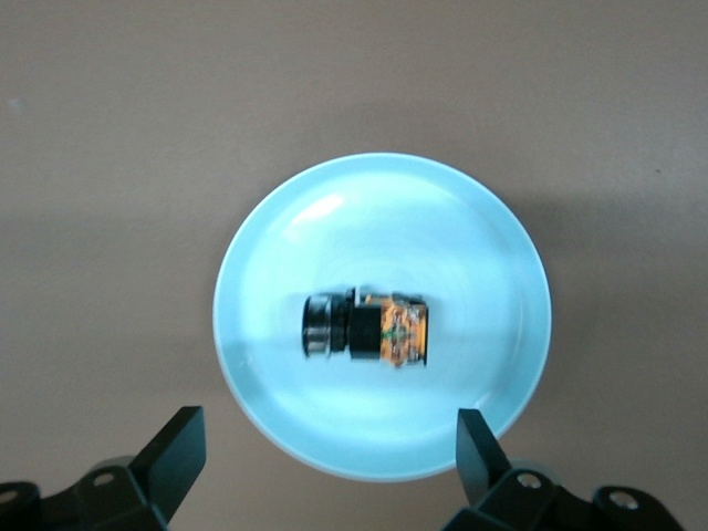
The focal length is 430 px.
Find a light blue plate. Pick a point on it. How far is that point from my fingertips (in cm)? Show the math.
Where the fingertips would meet: pixel (330, 432), depth ≈ 16.4 cm
Light blue plate: pixel (382, 221), depth ≈ 23.8 cm
Ahead = object depth − fingertip depth = 23.8 − 16.4 = 7.4 cm
Right of the fingertips ≈ 2.4 cm
Down from the fingertips ≈ -8.9 cm
Distance = √(ahead² + right² + down²) = √(7.4² + 2.4² + (-8.9)²) = 11.8 cm
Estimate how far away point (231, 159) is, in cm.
24.6
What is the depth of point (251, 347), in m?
0.25
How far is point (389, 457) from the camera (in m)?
0.26
